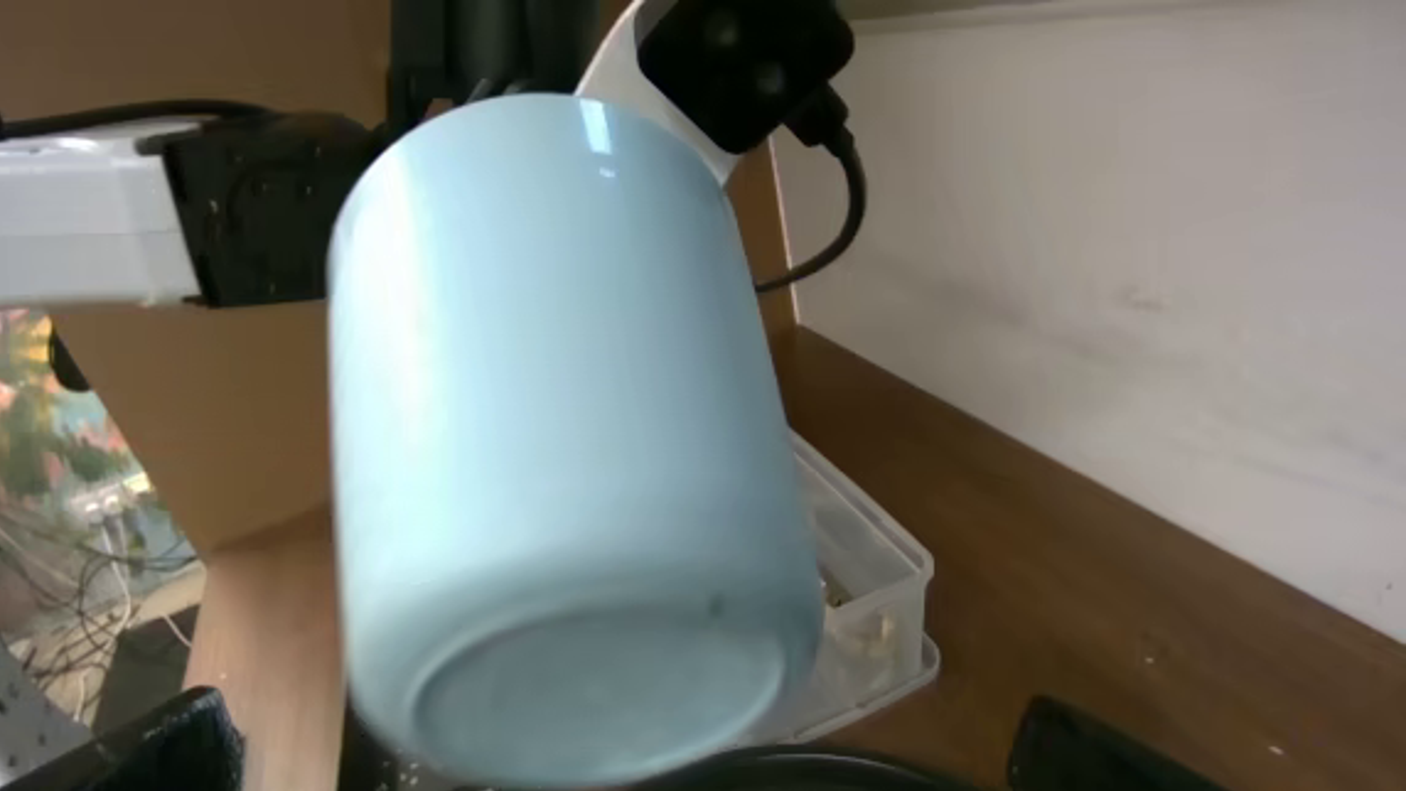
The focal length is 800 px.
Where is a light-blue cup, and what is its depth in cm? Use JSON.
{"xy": [583, 588], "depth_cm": 8.2}
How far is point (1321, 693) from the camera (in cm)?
46.7
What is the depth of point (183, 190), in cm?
26.3
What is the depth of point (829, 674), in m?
0.506
